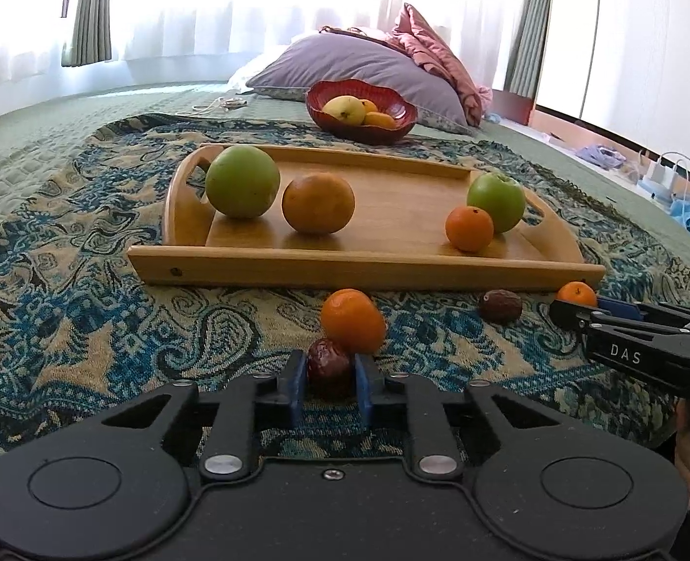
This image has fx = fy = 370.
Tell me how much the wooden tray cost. I can't tell the tray's price from the photo.
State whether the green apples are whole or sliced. They are whole.
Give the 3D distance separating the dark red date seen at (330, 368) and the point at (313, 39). 119.4cm.
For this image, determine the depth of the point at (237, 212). 26.0cm.
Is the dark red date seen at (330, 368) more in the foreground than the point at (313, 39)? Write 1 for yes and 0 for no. 1
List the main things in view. There is a wooden tray, green apples, orange fruits, dark red dates, a red bowl of fruit, pillows, a patterned cloth, curtains and black grippers.
